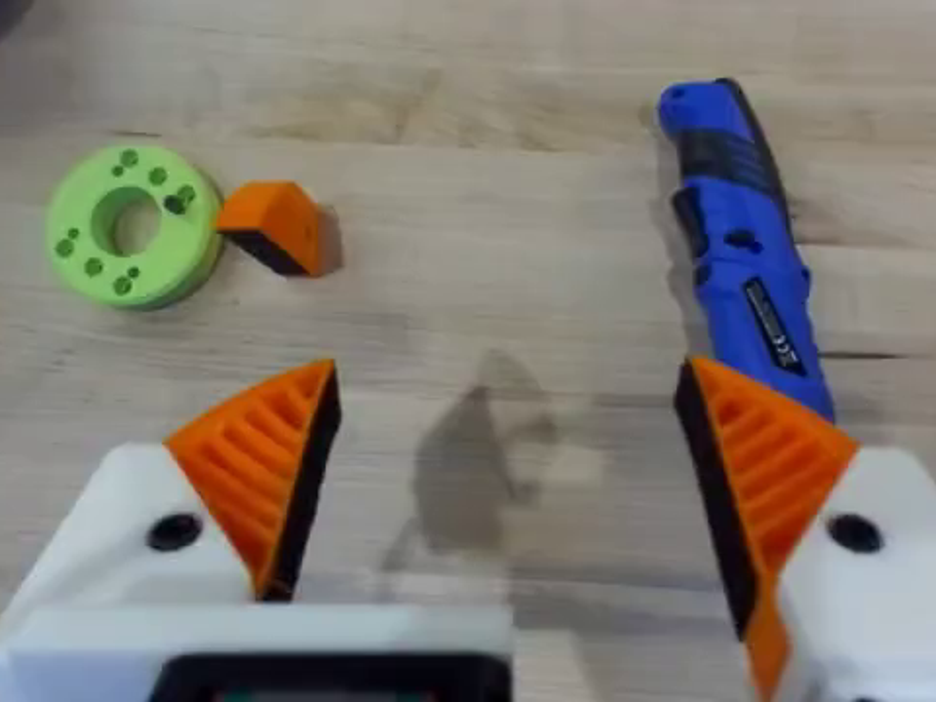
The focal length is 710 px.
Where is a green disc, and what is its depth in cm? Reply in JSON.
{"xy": [127, 174], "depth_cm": 37.8}
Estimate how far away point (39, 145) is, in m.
0.405
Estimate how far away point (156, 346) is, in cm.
38.5
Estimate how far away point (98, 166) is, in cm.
37.9
